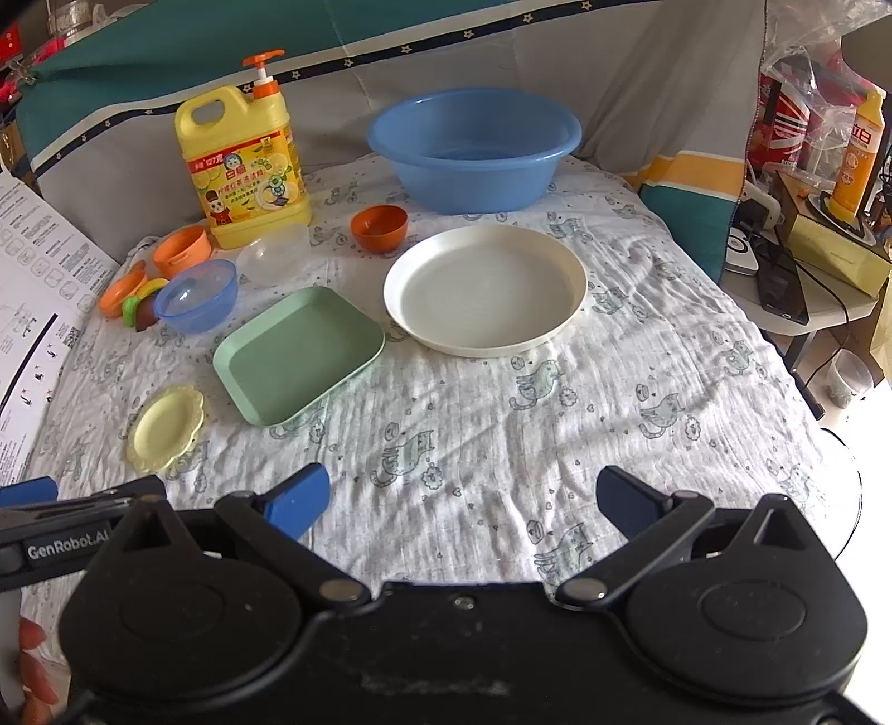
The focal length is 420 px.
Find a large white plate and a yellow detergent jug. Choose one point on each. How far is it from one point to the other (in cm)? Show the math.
Large white plate: at (481, 290), depth ≈ 39.0 cm
Yellow detergent jug: at (243, 162), depth ≈ 41.3 cm
Offset across the image ≈ 33.8 cm
Depth offset = 41.3 - 39.0 = 2.3 cm
Straight-line distance = √(offset across the image² + depth offset²) = √(33.8² + 2.3²) = 33.9 cm
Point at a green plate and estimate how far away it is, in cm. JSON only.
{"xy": [311, 341], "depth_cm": 36.4}
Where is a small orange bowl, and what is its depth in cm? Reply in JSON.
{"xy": [367, 225], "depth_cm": 45.5}
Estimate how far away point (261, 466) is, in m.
0.279
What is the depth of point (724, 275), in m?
0.462
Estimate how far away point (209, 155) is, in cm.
39.2
